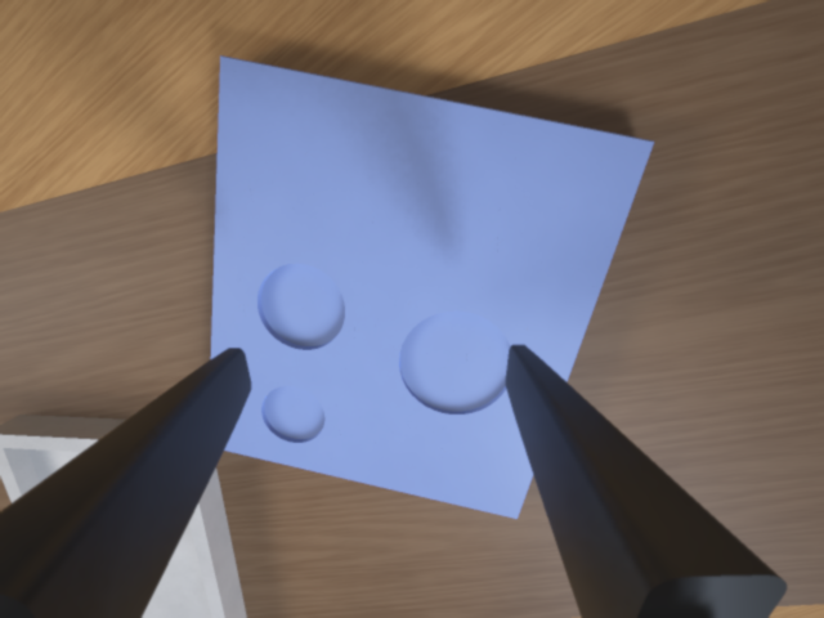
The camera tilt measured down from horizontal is 71 degrees.
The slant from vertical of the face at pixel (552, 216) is 90 degrees.
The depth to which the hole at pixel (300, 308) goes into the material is 0.4 cm.
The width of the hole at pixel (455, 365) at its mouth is 5.4 cm.
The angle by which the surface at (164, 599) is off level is 0 degrees.
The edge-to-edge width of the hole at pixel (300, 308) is 4.3 cm.
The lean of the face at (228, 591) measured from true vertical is 0 degrees.
